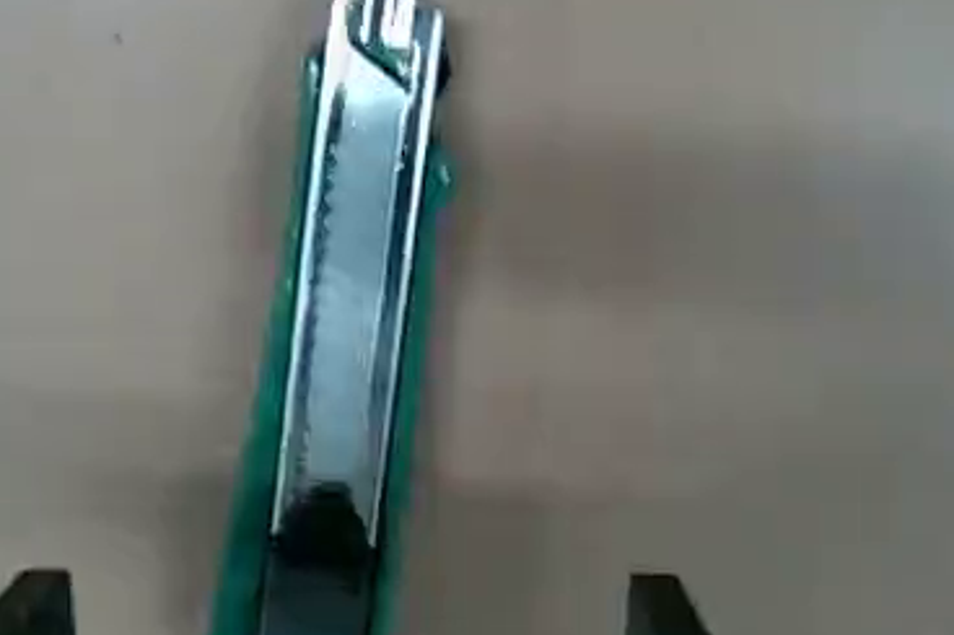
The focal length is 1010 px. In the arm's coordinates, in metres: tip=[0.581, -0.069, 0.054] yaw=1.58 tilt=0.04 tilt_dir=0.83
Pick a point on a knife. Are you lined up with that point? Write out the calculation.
Knife: pixel (333, 408)
Where the gripper would land: (363, 501)
Gap right in the image ≈ -0.006 m
Gap up in the image ≈ 0.019 m
Image right, in the arm's axes = (cos(yaw), sin(yaw)) = (cos(1.58), sin(1.58)) = (-0.009, 1.000)
Image up, in the arm's axes = (-sin(yaw), cos(yaw)) = (-1.000, -0.009)
Move = gap right × image right + gap up × image up = -0.006 × (-0.009, 1.000) + 0.019 × (-1.000, -0.009) = (-0.019, -0.006) m
New position = tip + move = (0.581, -0.069) + (-0.019, -0.006) = (0.562, -0.075) m
Distance to move = √((-0.019)² + (-0.006)²) = 0.01992 m
Lined up (within 0.02 m)? 0.01992 < 0.02, so yes
